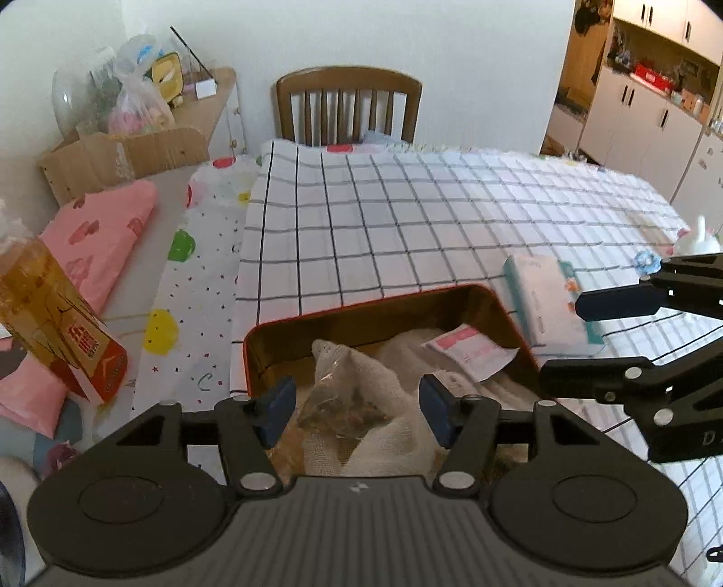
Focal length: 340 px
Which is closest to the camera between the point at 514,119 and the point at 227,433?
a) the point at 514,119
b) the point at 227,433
b) the point at 227,433
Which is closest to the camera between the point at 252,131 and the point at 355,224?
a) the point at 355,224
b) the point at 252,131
a) the point at 355,224
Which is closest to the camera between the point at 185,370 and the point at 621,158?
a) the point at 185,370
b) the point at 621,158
a) the point at 185,370
